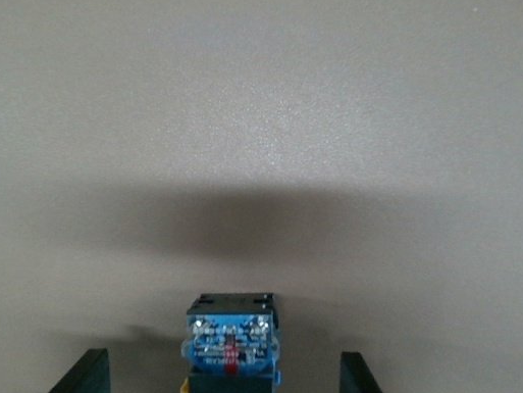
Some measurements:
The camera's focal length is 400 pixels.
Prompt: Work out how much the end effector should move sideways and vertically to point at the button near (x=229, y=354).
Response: right by 0.2 cm; up by 1.1 cm

